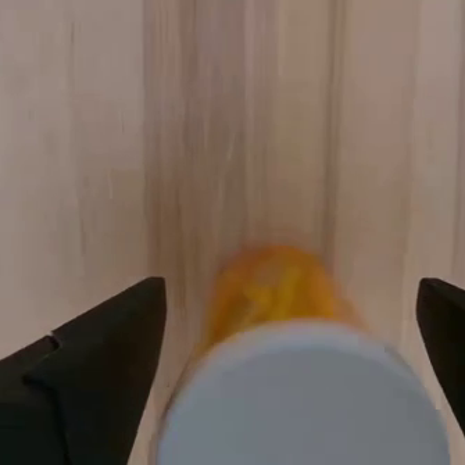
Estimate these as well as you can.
Are my finger tips less than 7 centimetres off from the white cap? Write 1 for yes and 0 for no. Answer: 1
